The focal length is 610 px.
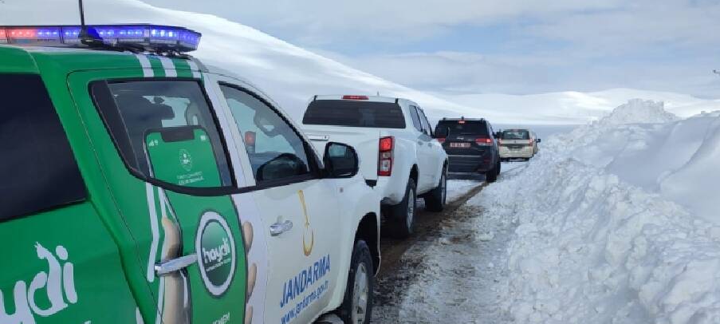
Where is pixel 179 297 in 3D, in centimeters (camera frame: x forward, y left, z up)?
(220, 65, -48)

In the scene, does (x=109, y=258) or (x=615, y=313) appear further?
(x=615, y=313)

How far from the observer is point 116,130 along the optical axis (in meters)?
2.16

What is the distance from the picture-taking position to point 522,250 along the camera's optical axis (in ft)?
23.8

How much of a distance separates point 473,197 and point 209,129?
1113cm

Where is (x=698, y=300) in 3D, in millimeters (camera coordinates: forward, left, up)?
(3637, -2020, -826)

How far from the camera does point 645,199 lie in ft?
19.6

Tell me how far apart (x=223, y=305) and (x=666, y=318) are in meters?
2.66

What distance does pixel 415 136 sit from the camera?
9371mm

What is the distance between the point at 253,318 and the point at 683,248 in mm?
3224

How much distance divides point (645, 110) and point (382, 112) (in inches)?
579

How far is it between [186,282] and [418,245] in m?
6.33

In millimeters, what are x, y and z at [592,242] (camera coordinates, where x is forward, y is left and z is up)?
(6106, -2330, -803)

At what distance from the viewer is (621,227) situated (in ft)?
18.2

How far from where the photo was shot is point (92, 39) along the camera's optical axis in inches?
116

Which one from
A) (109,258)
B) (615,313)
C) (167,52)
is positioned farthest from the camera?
(615,313)

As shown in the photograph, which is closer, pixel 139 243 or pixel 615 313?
pixel 139 243

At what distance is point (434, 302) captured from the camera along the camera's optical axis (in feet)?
19.6

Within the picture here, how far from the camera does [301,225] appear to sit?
342cm

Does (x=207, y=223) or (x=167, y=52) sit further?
(x=167, y=52)

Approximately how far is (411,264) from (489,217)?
12.3ft

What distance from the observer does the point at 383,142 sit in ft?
26.3

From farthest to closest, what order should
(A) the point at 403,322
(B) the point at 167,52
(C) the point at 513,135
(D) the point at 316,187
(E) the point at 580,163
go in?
(C) the point at 513,135, (E) the point at 580,163, (A) the point at 403,322, (D) the point at 316,187, (B) the point at 167,52
